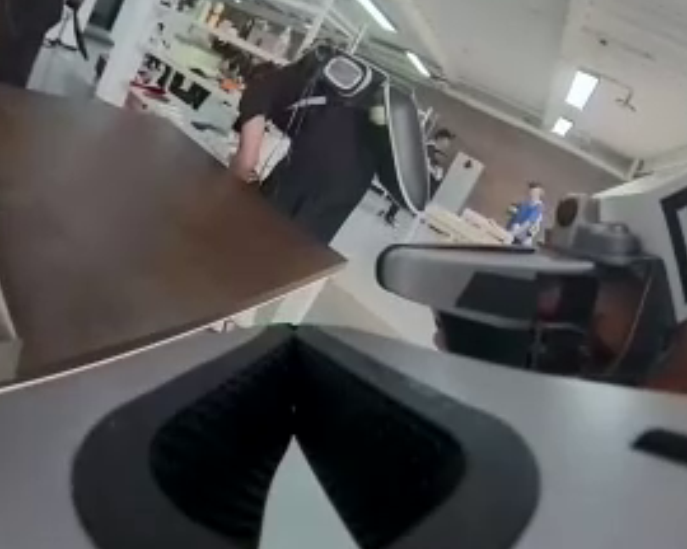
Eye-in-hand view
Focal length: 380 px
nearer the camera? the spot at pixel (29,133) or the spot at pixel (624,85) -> the spot at pixel (29,133)
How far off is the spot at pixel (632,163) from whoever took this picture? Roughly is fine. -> around 504 cm
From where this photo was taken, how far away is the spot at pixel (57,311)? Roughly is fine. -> around 37 cm
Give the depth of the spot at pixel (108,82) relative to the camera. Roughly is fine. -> around 285 cm
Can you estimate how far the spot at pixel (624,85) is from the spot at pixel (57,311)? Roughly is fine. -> around 403 cm
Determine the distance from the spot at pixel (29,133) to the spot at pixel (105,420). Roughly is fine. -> around 80 cm
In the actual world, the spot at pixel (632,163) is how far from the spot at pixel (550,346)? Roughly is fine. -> around 658 cm
